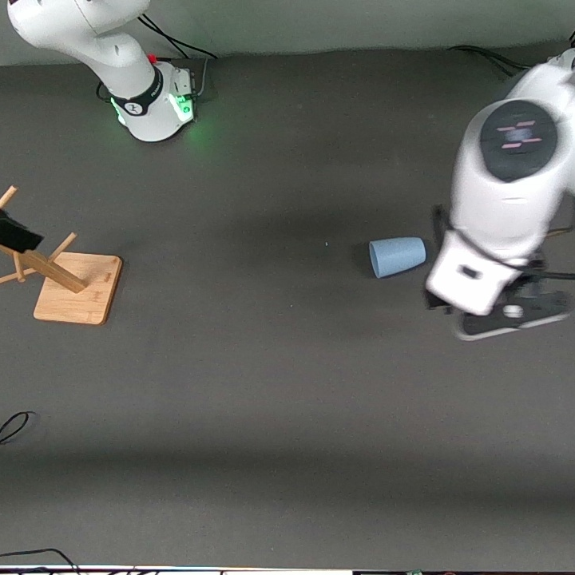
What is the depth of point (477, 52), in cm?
131.9
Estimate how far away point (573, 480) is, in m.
0.96
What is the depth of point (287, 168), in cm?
122.3
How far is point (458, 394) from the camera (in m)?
1.03
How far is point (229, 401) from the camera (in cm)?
104.0
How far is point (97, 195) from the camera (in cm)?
122.2
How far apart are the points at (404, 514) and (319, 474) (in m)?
0.17
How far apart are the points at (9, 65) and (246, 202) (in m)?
0.79
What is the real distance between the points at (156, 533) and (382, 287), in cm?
63.9
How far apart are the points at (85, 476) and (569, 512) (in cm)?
90.7
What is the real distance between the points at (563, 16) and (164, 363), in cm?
122.0
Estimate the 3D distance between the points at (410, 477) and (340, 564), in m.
0.20
